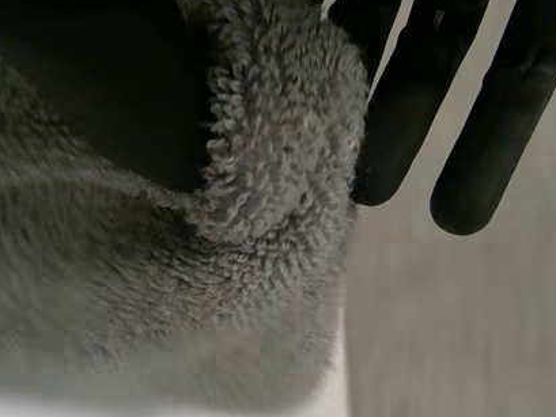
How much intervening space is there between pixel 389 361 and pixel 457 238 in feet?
0.559

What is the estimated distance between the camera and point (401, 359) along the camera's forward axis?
24.78 inches

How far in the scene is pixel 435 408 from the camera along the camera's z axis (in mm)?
597

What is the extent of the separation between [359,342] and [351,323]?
0.084 feet

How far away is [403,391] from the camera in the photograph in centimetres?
61.8

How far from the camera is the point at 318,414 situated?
1.772 feet

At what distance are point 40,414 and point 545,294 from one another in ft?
1.743

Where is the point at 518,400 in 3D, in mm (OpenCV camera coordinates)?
(261, 208, 564)

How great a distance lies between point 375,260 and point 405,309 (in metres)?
0.073

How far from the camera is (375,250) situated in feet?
2.241

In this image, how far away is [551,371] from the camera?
1.832ft

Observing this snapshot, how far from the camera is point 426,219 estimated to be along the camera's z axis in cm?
66.7

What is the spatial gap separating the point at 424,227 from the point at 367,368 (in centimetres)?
18.8

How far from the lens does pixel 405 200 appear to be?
2.250ft

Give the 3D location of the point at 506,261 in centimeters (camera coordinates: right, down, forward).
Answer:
(26.6, 6.2, 61.1)

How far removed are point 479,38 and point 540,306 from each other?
359 mm

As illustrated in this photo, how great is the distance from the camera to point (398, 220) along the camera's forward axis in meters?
0.681

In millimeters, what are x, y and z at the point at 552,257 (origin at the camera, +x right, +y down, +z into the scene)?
(310, 55, 591)
